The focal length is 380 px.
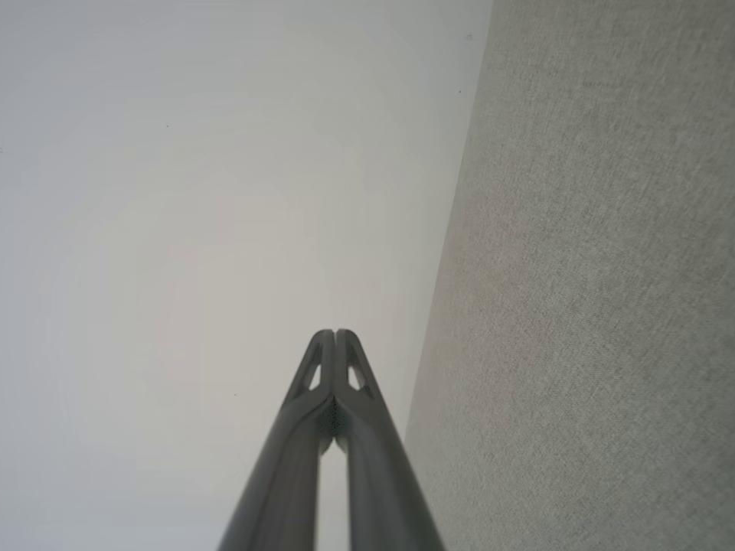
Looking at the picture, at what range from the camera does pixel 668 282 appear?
5.67 inches

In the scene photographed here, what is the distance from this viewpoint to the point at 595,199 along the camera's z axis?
184mm

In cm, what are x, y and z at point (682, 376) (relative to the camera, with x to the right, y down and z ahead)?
(11.0, 3.6, 13.7)

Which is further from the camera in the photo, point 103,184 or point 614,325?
point 103,184

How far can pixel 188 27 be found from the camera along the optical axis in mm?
480

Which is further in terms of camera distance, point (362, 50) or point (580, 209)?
point (362, 50)

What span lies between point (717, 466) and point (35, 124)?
70.6cm

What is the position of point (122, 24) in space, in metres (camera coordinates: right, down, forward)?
(-0.305, -0.314, 0.457)

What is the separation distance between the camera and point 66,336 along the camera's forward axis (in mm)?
567

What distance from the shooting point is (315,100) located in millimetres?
530

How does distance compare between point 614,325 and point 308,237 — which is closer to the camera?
point 614,325

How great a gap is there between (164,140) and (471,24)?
0.442 metres

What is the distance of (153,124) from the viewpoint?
1.639ft

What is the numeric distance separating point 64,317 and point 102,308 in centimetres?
6.6

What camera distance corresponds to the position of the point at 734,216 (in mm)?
125

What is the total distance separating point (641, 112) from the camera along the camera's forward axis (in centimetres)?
16.1

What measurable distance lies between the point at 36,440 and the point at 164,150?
593 mm

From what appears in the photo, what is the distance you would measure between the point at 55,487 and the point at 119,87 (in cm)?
74.7

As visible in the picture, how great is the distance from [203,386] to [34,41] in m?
0.539

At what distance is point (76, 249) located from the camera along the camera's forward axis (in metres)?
0.529

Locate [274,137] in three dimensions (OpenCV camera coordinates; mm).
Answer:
(-134, -197, 545)
